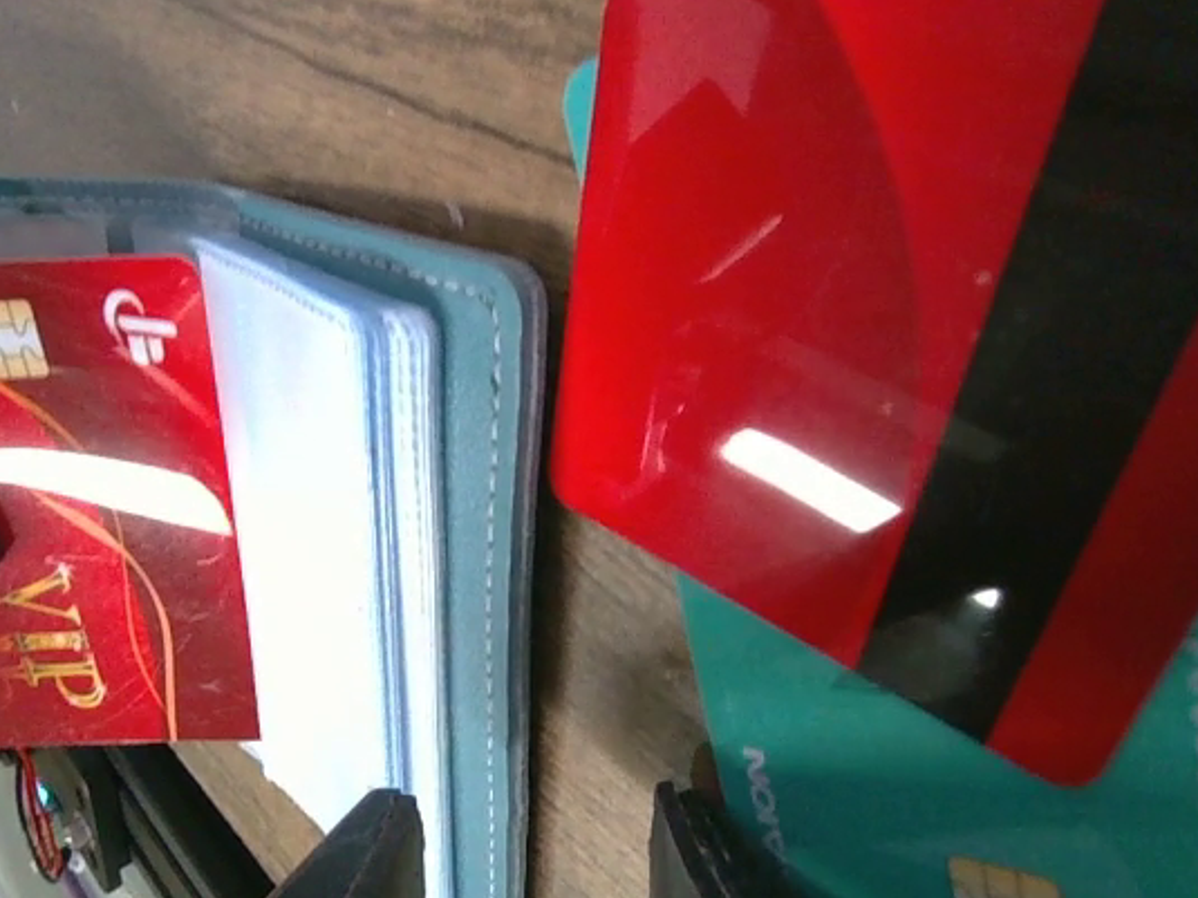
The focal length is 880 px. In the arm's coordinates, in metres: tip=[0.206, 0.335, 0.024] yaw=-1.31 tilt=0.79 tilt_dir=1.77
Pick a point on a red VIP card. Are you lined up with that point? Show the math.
Red VIP card: at (59, 379)
Where the gripper would land if lowered vertically: (613, 789)
Error right in the picture ≈ -0.079 m
Error up in the picture ≈ 0.041 m
Picture right, in the arm's axes = (cos(yaw), sin(yaw)) = (cos(-1.31), sin(-1.31)) = (0.258, -0.966)
Picture up, in the arm's axes = (-sin(yaw), cos(yaw)) = (0.966, 0.258)
Move = error right × picture right + error up × picture up = -0.079 × (0.258, -0.966) + 0.041 × (0.966, 0.258) = (0.019, 0.087) m
Goal = tip + move = (0.206, 0.335) + (0.019, 0.087) = (0.225, 0.422) m
Distance to move = √(0.019² + 0.087²) = 0.089 m
Lined up (within 0.02 m)? 0.089 ≥ 0.02, so no
